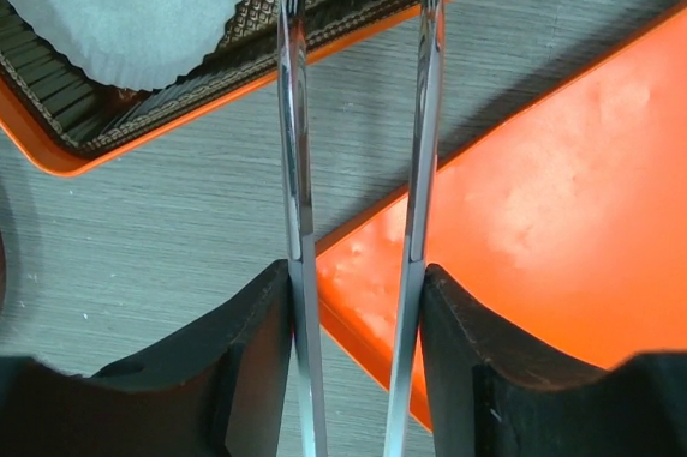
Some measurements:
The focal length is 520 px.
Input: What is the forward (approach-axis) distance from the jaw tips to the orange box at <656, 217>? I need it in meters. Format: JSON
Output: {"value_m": 0.064}
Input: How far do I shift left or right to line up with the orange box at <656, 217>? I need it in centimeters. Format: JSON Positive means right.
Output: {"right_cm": 13.5}
